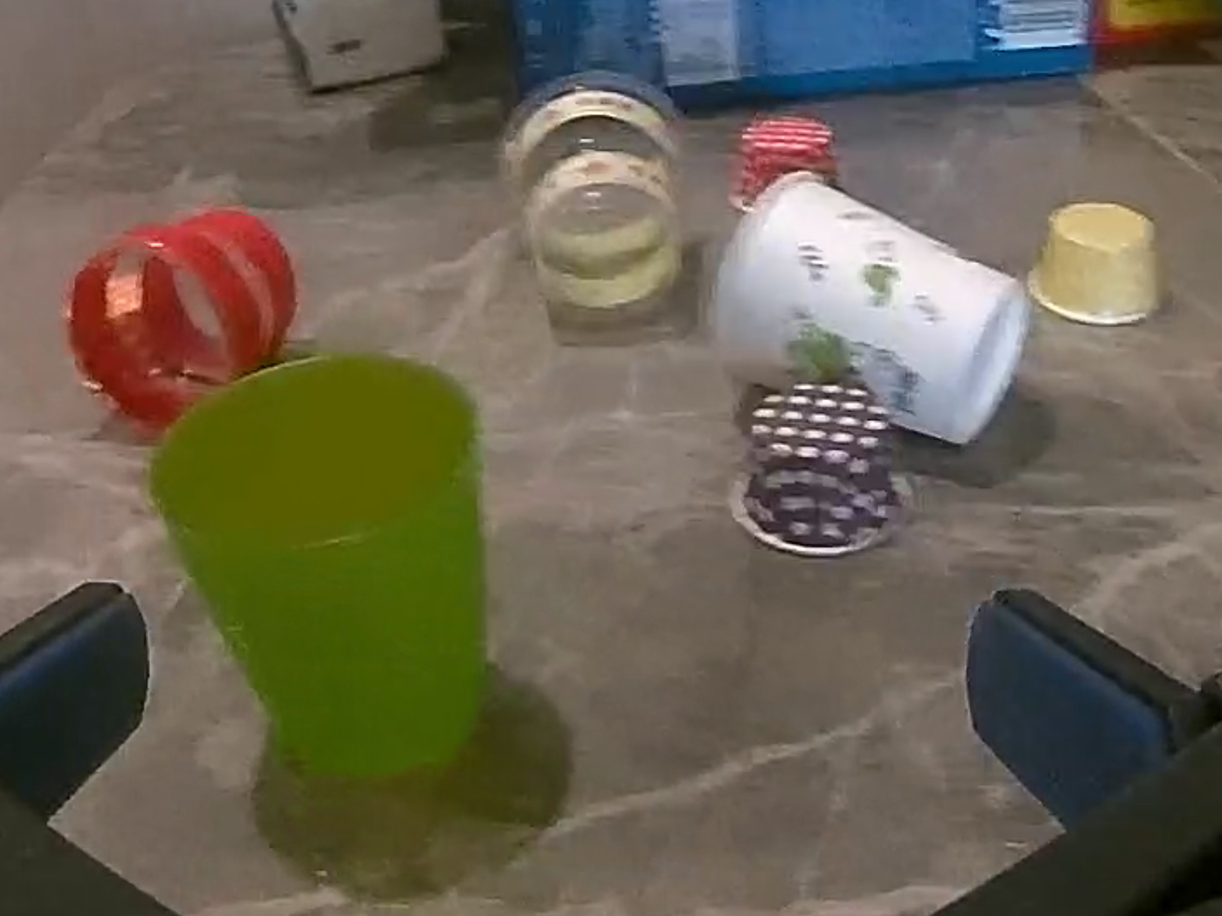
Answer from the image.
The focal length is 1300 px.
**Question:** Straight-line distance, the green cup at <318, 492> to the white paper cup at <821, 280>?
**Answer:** approx. 16.6 centimetres

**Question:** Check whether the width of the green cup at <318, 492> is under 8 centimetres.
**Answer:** yes

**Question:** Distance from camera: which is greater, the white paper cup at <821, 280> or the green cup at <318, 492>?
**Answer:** the white paper cup

